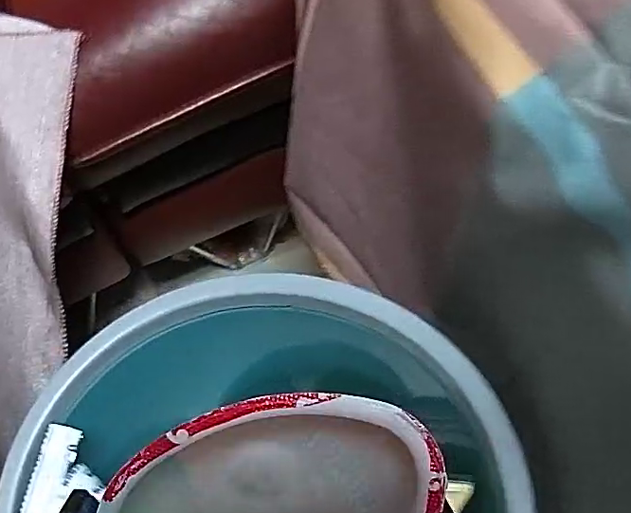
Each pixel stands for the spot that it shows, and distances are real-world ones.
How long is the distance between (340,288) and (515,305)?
0.084m

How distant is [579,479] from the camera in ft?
0.573

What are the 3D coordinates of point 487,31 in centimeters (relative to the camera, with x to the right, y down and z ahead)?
(5.6, -7.3, 17.2)

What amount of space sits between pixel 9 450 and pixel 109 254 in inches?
15.08

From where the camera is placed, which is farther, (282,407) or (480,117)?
(480,117)

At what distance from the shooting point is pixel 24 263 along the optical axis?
337mm

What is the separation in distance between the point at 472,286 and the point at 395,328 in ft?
0.123

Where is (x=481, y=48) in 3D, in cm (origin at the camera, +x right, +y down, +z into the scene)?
(5.4, -6.7, 17.4)

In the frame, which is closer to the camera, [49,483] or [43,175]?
[49,483]

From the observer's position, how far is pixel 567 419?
179mm

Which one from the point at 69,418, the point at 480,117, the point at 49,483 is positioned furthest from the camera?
the point at 69,418

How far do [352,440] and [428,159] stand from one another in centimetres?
16.4

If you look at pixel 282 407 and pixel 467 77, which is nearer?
pixel 282 407

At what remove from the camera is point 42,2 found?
18.98 inches

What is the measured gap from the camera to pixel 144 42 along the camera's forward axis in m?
0.449

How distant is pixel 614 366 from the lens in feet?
0.474

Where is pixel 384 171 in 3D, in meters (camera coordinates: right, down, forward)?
(0.034, -0.042, 0.285)

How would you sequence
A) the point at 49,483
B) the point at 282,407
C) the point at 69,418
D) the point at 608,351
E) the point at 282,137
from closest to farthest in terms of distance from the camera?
the point at 282,407
the point at 608,351
the point at 49,483
the point at 69,418
the point at 282,137

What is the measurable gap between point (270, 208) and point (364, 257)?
0.357 meters

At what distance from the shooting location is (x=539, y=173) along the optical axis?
0.159 metres

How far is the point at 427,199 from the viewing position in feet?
0.832

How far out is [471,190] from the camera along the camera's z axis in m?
0.203

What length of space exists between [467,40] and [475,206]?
5.9cm
